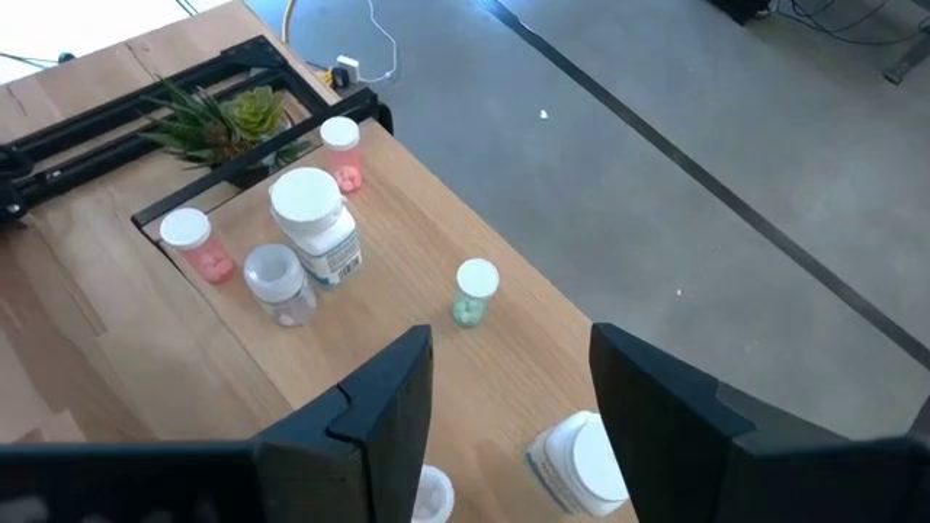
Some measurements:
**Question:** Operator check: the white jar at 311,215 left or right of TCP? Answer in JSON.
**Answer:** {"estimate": "left"}

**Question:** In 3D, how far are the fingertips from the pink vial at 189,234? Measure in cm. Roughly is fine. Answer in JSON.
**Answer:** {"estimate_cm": 25}

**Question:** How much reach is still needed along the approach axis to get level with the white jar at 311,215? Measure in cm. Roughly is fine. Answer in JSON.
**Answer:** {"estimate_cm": 17}

